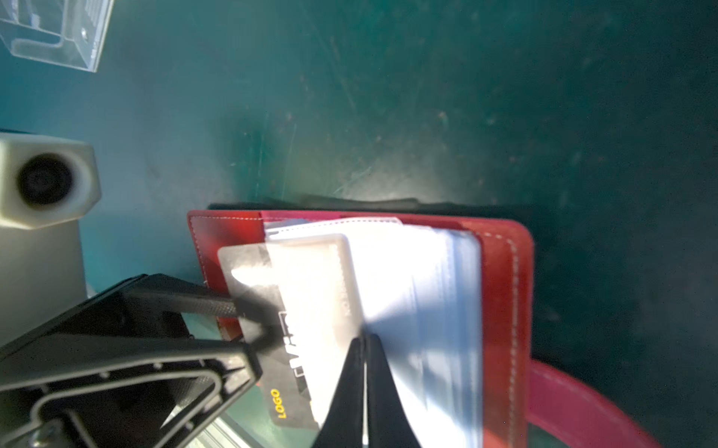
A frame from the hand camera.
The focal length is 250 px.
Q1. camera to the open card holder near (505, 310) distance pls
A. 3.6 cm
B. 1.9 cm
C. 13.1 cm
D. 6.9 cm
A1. D

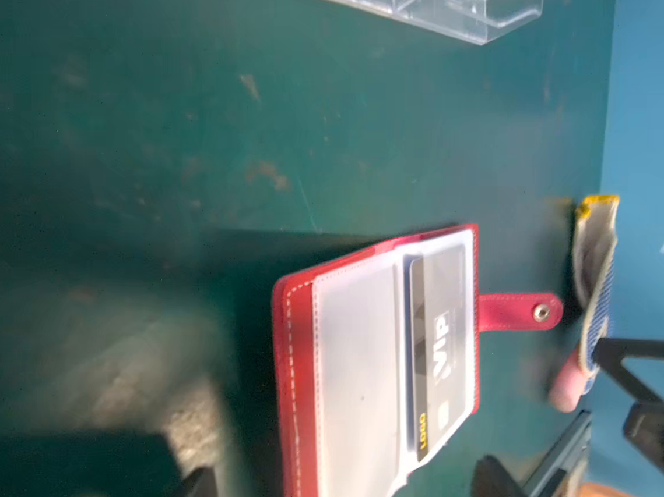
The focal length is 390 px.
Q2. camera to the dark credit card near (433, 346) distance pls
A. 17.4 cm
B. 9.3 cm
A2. A

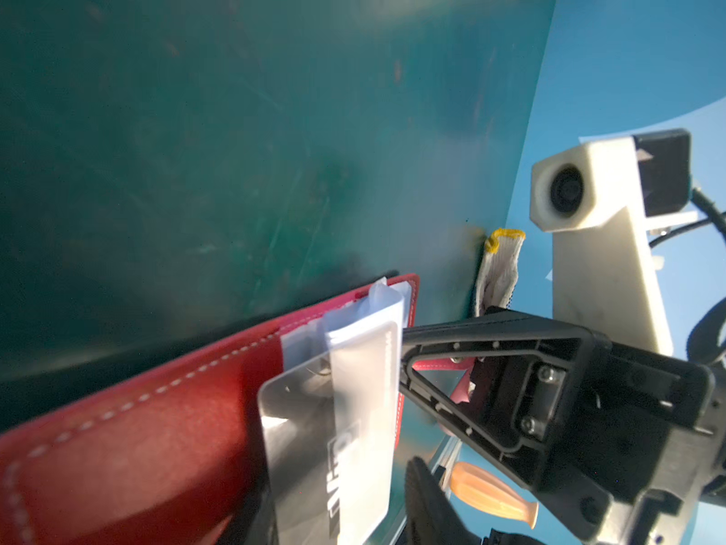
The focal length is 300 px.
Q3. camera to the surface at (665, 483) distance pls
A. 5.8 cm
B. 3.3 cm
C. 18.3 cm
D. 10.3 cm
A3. D

